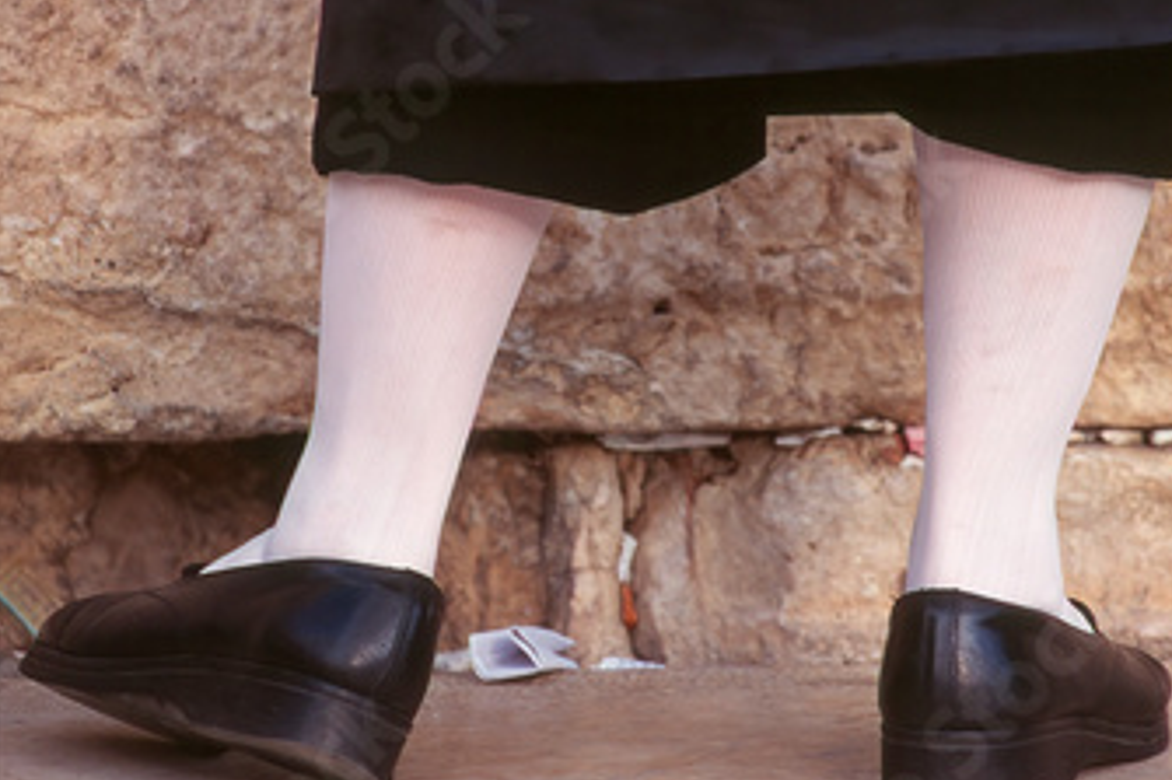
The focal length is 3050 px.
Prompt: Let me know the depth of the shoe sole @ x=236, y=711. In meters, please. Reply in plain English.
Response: The shoe sole @ x=236, y=711 sits about 1.76 m away.

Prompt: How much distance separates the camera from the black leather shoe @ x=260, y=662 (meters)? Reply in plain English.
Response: The depth is 1.76 m.

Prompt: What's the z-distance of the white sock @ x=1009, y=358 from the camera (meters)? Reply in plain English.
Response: About 1.82 m from the camera.

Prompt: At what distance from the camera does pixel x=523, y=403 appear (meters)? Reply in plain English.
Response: 2.25 m or so.

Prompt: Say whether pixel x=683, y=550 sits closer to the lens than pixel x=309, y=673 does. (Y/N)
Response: N

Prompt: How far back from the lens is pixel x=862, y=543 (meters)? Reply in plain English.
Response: 2.26 m.

